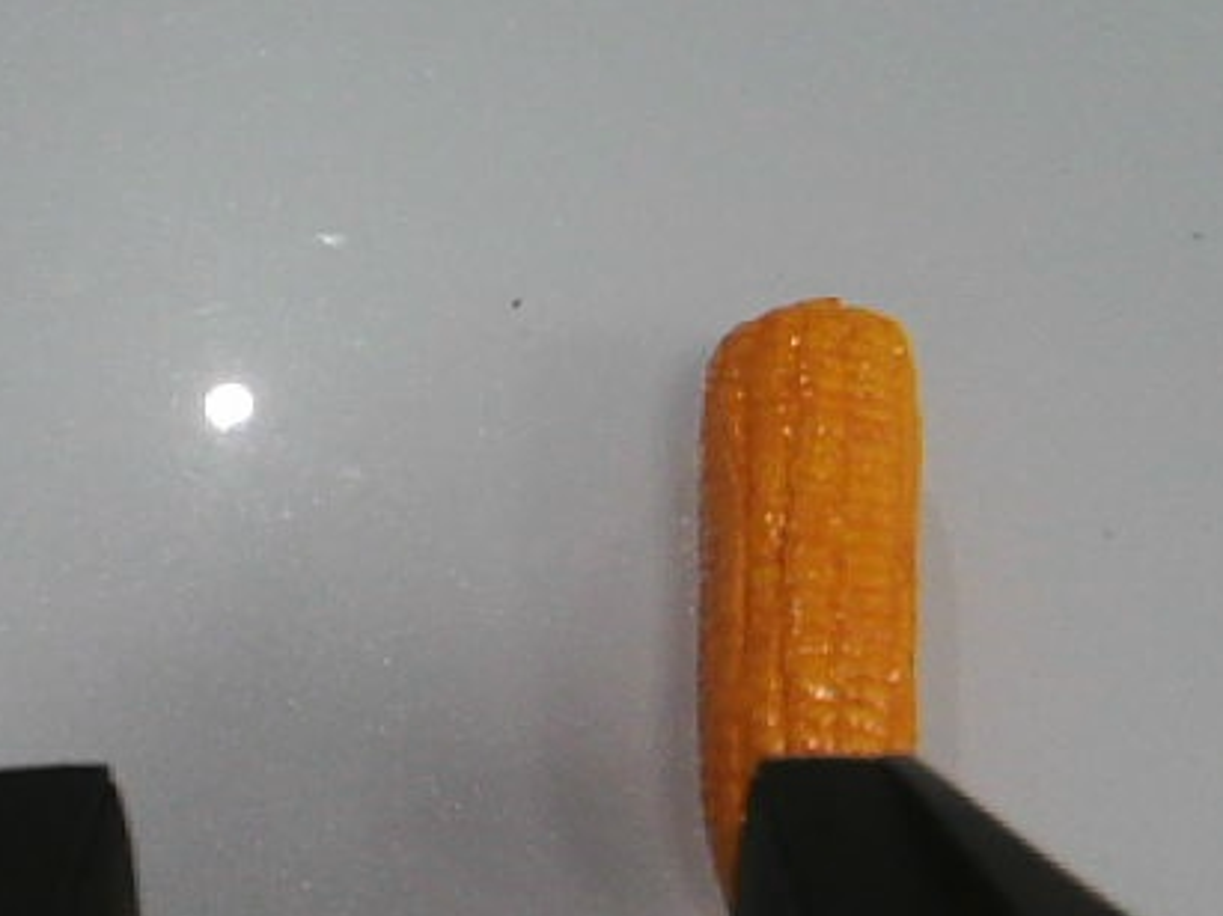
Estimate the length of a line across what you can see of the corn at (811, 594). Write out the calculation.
Real size ≈ 4.1 cm
Edges: (701, 593), (921, 596)
Size in pixels = sqrt((921 - 701)^2 + (596 - 593)^2) = 220 px
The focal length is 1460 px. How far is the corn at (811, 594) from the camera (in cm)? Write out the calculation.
Depth = focal length * real size / size in pixels = 1460 * 4.1 / 220 = 27.2 cm
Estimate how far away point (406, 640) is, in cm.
32.4
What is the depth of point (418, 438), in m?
0.347
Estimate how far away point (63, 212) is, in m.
0.387
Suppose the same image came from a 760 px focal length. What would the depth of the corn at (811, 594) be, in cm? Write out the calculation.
Depth = focal length * real size / size in pixels = 760 * 4.1 / 220 = 14.2 cm
